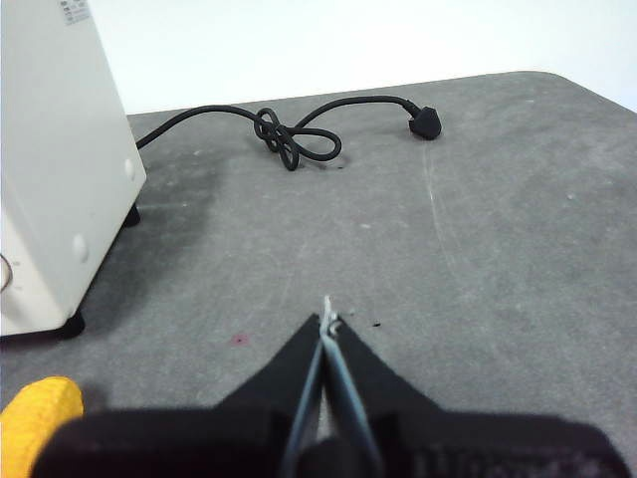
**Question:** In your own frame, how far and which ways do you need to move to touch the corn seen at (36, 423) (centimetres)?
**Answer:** Left: 13.7 centimetres, down: 8.7 centimetres, forward: 5.1 centimetres.

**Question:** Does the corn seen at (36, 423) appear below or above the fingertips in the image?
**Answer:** Below.

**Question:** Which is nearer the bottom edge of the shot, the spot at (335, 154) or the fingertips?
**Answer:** The fingertips.

